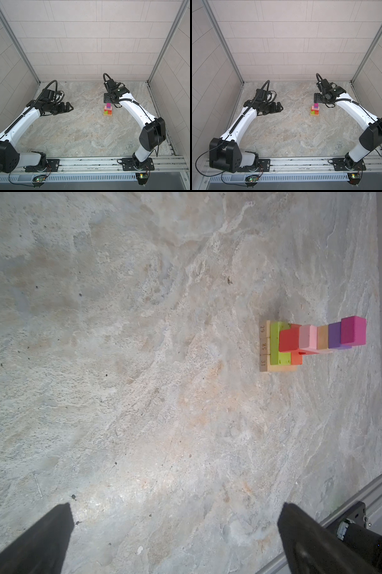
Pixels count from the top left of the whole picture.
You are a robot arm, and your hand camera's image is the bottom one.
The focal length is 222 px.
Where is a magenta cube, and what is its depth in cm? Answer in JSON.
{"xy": [353, 330], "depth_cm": 26.7}
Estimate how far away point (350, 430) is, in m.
0.512
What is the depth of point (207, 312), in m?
0.304
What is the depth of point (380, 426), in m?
0.590
